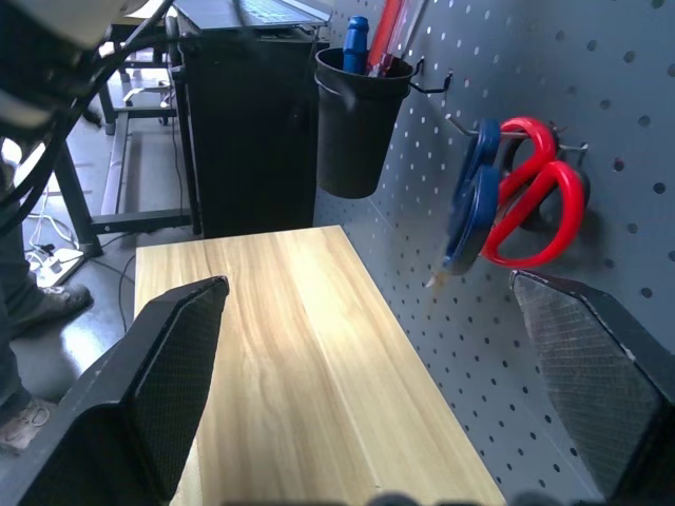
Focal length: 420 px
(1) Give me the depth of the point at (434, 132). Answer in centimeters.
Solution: The point at (434, 132) sits about 36.8 centimeters away.
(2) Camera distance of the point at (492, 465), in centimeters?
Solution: Close to 35.0 centimeters.
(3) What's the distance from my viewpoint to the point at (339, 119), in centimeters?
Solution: 33.7 centimeters, roughly.
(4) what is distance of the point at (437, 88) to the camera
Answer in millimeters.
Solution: Approximately 353 millimeters.
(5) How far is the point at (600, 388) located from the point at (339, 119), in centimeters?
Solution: Roughly 29.9 centimeters.
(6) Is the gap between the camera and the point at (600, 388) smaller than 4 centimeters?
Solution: no
